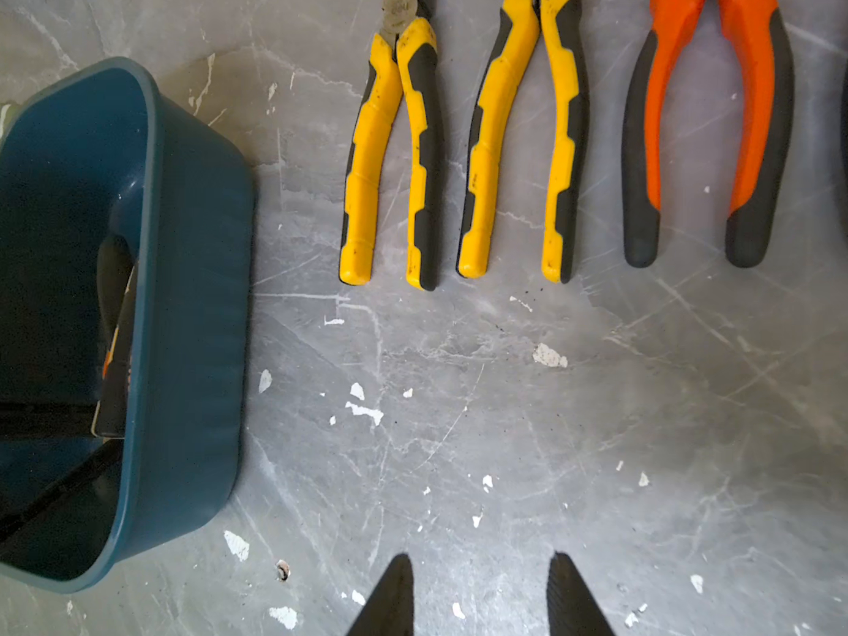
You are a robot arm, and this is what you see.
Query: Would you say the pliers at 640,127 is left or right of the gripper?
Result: right
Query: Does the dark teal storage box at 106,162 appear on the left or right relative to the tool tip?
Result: left
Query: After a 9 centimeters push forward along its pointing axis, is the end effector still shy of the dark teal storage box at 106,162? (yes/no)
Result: yes
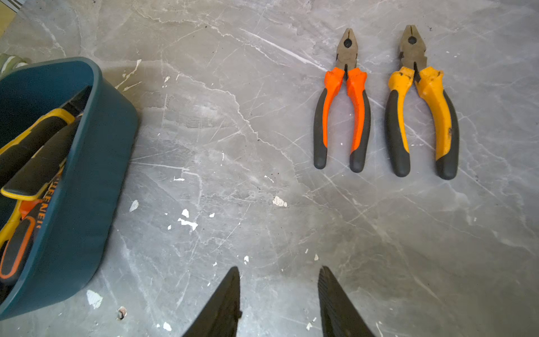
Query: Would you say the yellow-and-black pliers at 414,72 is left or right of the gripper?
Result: right
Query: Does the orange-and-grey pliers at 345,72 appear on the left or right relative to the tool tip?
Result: right
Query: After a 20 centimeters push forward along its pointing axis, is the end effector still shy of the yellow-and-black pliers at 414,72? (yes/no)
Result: no
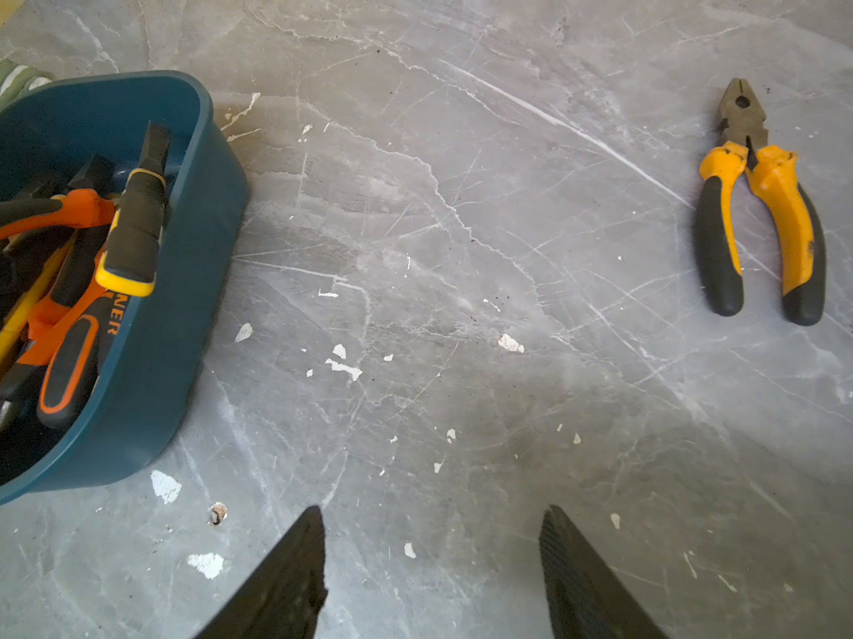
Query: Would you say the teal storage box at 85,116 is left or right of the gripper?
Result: left
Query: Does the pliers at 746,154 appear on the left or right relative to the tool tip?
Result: right
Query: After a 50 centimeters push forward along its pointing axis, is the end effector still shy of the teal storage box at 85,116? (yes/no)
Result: no
